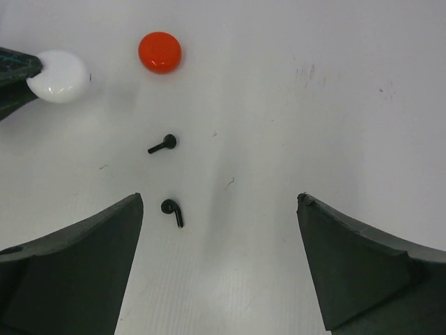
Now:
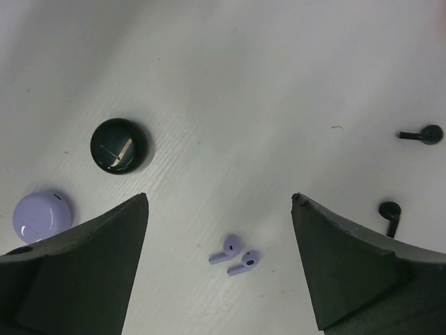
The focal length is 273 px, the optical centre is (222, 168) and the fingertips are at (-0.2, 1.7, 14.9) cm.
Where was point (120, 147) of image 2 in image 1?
out of view
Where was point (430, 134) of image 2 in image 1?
[167, 140]
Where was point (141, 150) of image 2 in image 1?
out of view
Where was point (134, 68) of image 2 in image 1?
out of view
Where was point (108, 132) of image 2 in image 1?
out of view
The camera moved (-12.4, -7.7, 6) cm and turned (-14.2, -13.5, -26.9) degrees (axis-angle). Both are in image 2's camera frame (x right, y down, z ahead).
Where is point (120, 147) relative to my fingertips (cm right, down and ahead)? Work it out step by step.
In image 1: out of view, so can't triangulate
Estimated depth ~ 22.7 cm
Right of the camera = (x - centre x) * depth / focal length = (120 - 222) * 22.7 / 273 = -8.5 cm
Down from the camera = (y - centre y) * depth / focal length = (147 - 168) * 22.7 / 273 = -1.7 cm
Offset = (right, down, depth) - fingertips = (-8.5, -1.7, 22.7) - (-0.2, 1.7, 14.9) = (-8.3, -3.4, 7.8) cm
Between the fingers? no
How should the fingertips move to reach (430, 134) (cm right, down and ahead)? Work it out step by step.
In image 1: (167, 140)
Lens distortion: small
Corrected for the turn = (167, 140) rotated by (14.2, 13.5, 26.9) degrees = (264, 63)
Shift in x = 264 - 430 = -166 px
Pixels from centre = 264 - 222 = 42 px
Depth = (focal length * move right - pixels from centre * move ahead) / shift = (273 * (-12.4) - 42 * 6) / (-166) = (-3385.2 - 252) / (-166) = -3637.2 / (-166) = 21.9 cm
Right of the camera ~ 16.9 cm
Down from the camera ~ -2.8 cm
Offset = (right, down, depth) - fingertips = (16.9, -2.8, 21.9) - (-0.2, 1.7, 14.9) = (17.1, -4.5, 7.0) cm
Between the fingers? no
